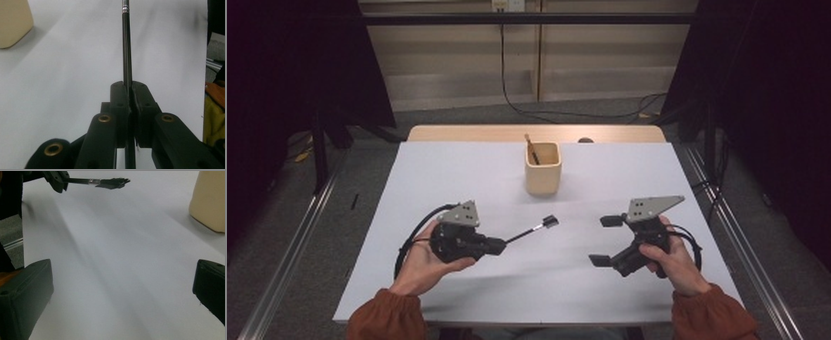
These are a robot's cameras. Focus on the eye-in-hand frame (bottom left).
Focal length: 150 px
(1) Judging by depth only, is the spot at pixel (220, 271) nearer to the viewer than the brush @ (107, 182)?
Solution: Yep.
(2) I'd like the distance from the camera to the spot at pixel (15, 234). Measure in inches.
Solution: Roughly 55.5 inches.
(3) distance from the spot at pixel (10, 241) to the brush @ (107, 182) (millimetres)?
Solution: Roughly 1514 millimetres.
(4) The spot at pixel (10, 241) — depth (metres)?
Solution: Roughly 1.355 metres.
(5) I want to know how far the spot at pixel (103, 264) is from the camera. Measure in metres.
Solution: Roughly 0.238 metres.
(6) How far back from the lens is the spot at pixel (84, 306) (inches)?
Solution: Roughly 7.8 inches.
